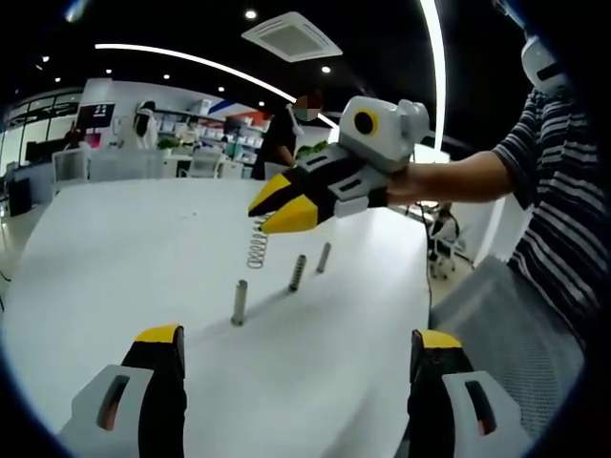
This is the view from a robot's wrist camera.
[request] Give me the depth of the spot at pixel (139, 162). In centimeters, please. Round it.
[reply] 76
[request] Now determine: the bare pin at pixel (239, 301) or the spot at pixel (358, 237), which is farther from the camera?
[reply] spot at pixel (358, 237)
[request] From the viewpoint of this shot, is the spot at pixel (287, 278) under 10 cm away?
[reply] No
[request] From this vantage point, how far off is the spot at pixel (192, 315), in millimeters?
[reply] 199
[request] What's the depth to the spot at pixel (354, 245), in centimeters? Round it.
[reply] 58
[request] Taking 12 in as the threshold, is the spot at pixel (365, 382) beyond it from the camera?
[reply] No
